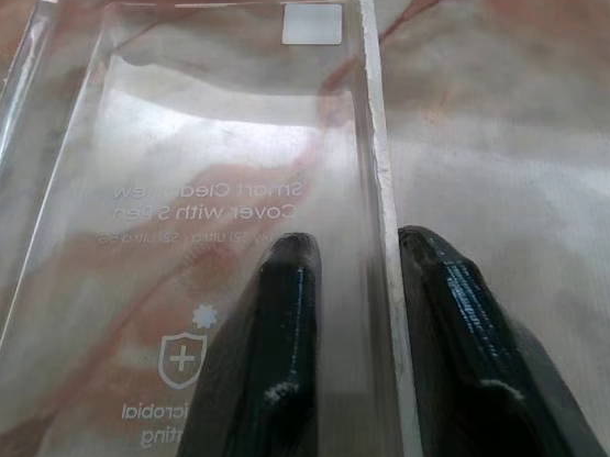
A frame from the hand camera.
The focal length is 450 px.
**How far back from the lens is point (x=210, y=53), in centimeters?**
14.3 centimetres

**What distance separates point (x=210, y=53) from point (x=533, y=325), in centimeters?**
12.2 centimetres

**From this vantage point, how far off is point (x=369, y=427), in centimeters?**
8.9 centimetres

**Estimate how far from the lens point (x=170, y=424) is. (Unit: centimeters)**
9.6 centimetres

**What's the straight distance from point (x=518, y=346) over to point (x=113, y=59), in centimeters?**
14.1 centimetres

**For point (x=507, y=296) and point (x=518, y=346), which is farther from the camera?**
point (x=507, y=296)

